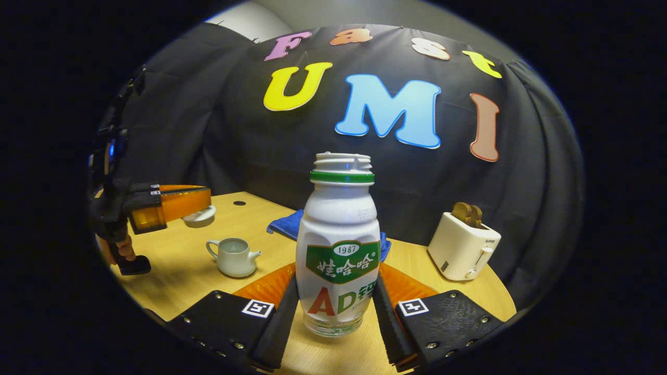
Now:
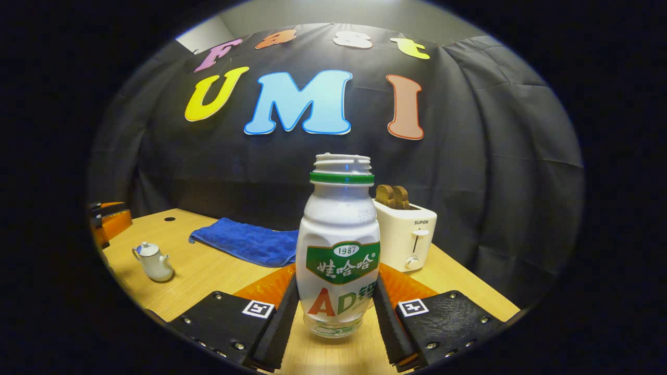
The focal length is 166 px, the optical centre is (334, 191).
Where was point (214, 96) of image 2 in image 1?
[298, 88]
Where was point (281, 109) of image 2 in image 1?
[374, 113]
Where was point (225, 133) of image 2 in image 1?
[312, 128]
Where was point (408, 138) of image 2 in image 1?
[486, 159]
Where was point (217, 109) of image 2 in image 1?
[303, 102]
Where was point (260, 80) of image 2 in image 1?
[349, 79]
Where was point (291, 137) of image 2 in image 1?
[383, 143]
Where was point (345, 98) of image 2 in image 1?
[436, 112]
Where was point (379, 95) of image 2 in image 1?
[463, 113]
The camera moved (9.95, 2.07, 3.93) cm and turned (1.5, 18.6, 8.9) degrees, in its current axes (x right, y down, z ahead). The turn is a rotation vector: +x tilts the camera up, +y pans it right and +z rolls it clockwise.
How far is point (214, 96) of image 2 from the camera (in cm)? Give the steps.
Same point in image 1: (298, 88)
Lens distortion: too large to triangulate
Estimated depth ≈ 42.4 cm
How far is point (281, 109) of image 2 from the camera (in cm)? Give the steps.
Same point in image 1: (374, 113)
Lens distortion: too large to triangulate
Estimated depth ≈ 45.1 cm
